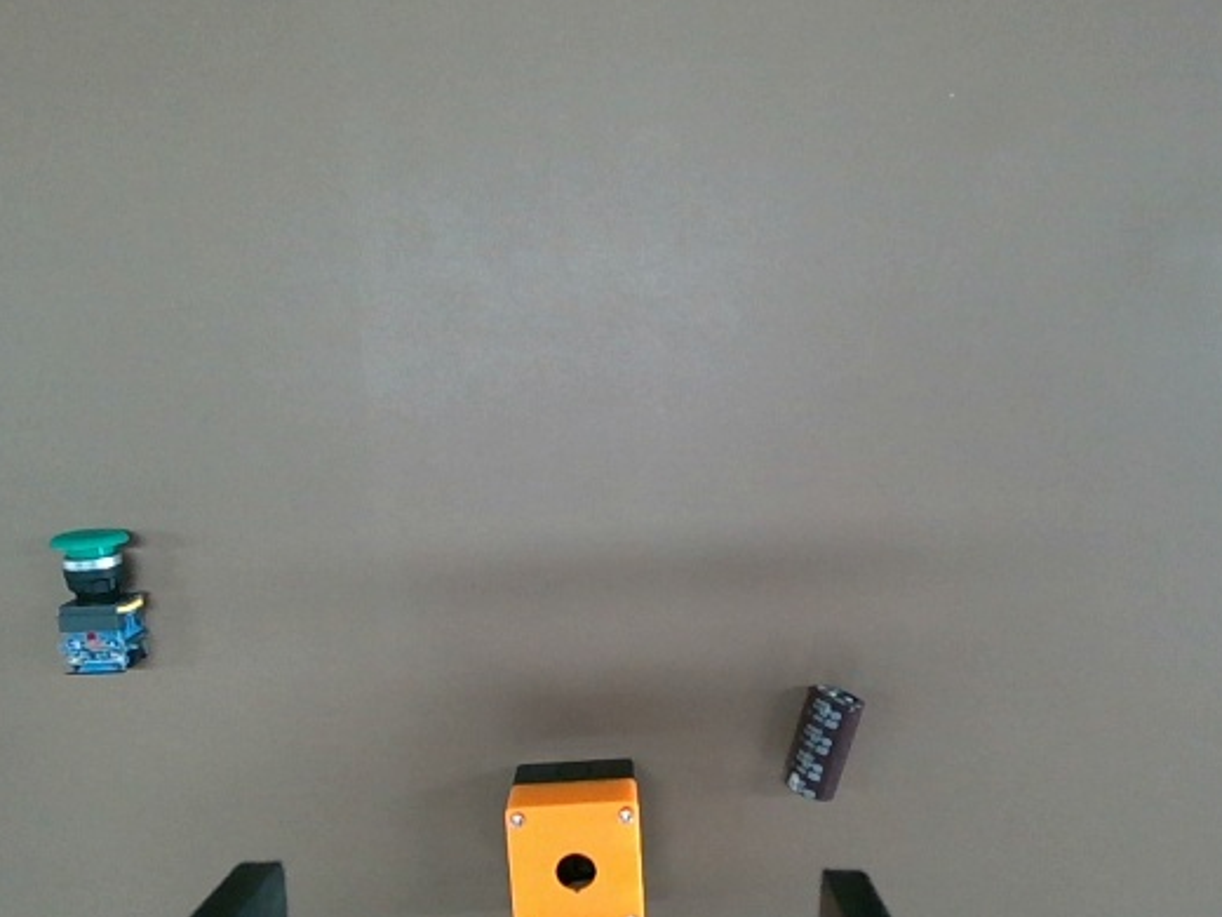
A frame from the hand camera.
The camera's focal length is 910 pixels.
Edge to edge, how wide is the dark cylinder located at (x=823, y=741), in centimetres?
3.4
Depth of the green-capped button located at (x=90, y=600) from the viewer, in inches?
19.7
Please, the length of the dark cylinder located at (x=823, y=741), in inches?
2.7
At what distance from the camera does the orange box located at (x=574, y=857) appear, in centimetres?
51.1
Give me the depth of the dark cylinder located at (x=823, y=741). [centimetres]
52.3
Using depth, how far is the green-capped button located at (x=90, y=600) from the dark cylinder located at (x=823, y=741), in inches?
16.5
